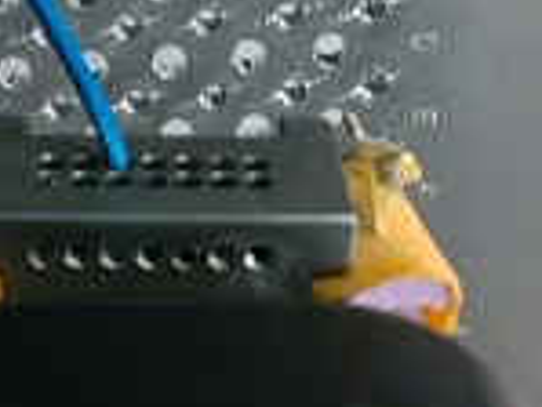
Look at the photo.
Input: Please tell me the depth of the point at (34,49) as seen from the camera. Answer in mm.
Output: 276 millimetres
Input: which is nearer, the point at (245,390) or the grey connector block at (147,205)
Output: the point at (245,390)
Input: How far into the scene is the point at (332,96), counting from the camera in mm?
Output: 301 millimetres
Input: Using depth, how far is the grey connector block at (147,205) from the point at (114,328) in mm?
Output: 31 millimetres
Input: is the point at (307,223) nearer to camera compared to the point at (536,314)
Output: yes
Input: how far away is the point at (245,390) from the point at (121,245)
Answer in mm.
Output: 38 millimetres
